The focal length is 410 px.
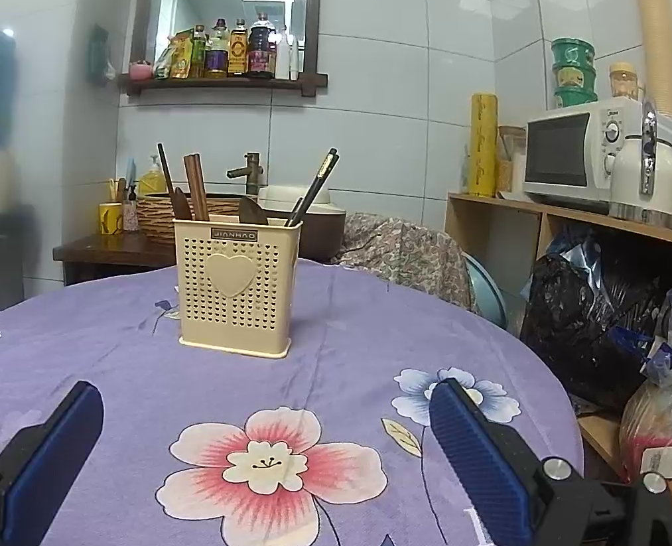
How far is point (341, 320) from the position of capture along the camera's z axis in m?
0.604

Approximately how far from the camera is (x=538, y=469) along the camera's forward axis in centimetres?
7.1

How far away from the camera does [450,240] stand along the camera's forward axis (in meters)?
1.101

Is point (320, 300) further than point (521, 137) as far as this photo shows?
No

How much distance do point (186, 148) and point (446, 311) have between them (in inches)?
45.25

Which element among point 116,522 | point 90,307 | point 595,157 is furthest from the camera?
point 595,157

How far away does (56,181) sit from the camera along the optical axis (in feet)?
3.192

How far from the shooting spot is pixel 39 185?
96.6 cm

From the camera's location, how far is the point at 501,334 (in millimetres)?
588

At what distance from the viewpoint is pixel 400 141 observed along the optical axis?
1475 mm

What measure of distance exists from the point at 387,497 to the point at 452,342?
31.8 centimetres

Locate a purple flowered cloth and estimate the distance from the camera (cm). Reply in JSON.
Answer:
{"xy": [107, 370], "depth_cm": 37.2}

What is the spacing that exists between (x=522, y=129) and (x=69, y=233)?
4.997ft

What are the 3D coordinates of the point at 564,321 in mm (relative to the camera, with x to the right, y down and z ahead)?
(475, 98, 742)

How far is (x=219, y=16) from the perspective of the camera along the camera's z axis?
1289 mm

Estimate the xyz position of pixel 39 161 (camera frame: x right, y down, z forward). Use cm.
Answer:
(-87.3, -34.0, 94.9)

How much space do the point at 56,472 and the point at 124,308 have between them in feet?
1.795

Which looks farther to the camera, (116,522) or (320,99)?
(320,99)
